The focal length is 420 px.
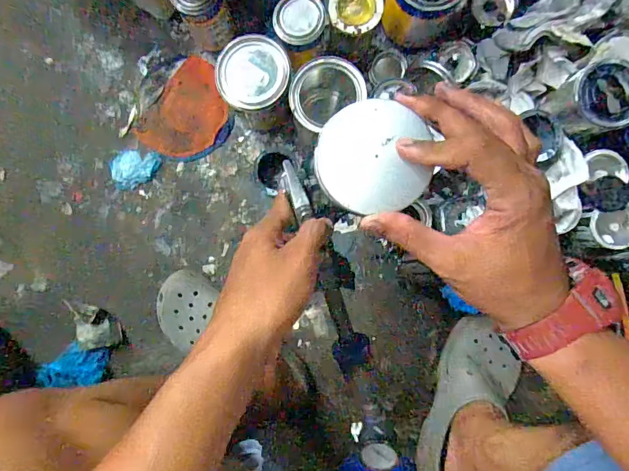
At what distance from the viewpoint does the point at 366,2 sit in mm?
584

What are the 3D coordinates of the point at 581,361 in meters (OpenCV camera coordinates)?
(0.168, 0.080, 0.279)

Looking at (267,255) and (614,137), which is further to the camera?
(614,137)

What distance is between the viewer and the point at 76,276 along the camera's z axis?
27.55 inches

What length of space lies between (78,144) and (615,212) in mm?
853

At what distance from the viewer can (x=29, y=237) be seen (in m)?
0.69

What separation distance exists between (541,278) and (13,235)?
0.77 m

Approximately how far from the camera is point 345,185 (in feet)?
0.95

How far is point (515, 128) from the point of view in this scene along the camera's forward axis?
0.963ft

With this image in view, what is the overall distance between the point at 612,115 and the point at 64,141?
2.746 ft

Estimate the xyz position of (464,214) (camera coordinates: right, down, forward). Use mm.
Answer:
(95, -13, 277)

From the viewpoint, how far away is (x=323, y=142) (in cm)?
29.3

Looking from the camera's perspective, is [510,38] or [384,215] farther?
[510,38]

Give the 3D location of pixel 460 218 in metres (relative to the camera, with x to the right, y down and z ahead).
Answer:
(0.093, -0.011, 0.278)

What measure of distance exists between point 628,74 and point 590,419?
0.55 meters

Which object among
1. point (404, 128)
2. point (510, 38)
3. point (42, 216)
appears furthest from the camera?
point (42, 216)

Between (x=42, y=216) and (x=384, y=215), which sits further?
(x=42, y=216)

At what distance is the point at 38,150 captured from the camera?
0.69 metres

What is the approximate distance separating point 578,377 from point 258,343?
0.20 metres

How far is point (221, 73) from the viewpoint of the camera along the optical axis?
22.59 inches

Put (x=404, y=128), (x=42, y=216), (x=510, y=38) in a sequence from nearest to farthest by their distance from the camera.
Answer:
1. (x=404, y=128)
2. (x=510, y=38)
3. (x=42, y=216)

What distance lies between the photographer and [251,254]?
0.31m

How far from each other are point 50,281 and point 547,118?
808mm
